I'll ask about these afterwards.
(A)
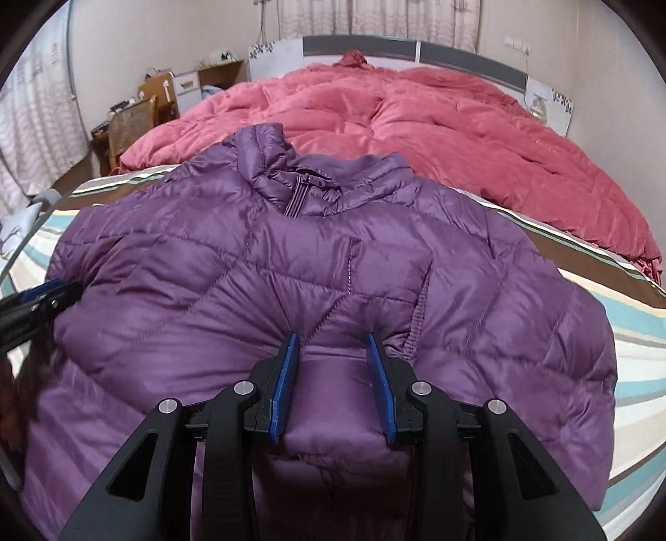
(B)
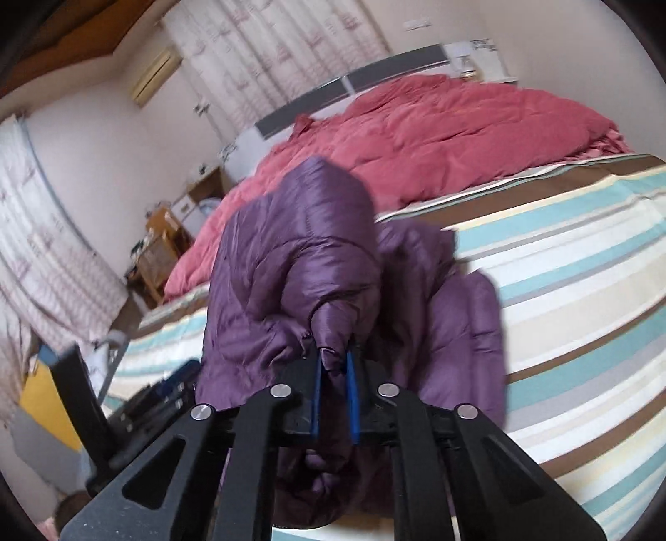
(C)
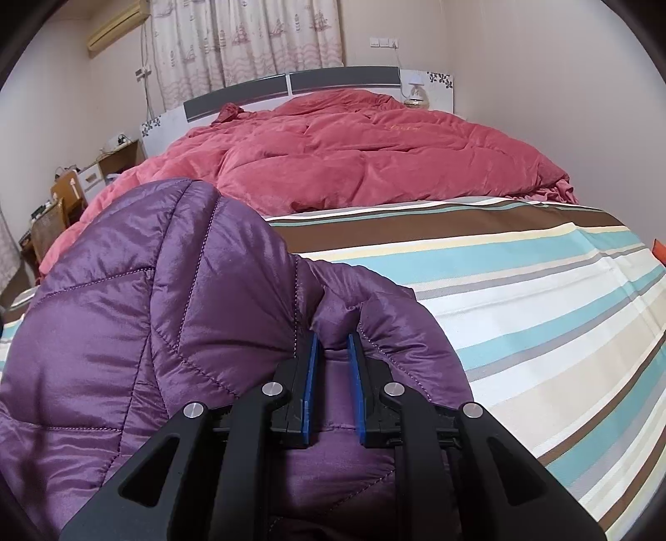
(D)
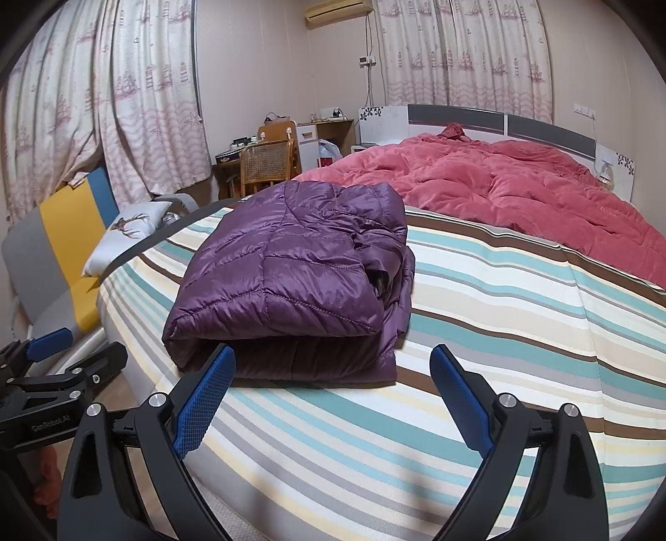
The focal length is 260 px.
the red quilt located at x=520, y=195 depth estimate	58.5 cm.
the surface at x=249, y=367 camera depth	20.7 cm.
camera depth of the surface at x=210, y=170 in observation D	170.2 cm.
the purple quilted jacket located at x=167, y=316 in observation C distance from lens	8.4 cm.
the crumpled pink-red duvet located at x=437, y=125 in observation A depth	44.4 cm.
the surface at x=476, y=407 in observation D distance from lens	6.6 cm.
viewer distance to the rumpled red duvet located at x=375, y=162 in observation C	49.5 cm.
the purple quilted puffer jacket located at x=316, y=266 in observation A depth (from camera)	13.9 cm.
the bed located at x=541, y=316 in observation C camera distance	15.0 cm.
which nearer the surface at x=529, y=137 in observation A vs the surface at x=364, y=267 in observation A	The surface at x=364, y=267 in observation A.
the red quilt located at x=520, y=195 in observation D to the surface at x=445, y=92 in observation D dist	185.1 cm.
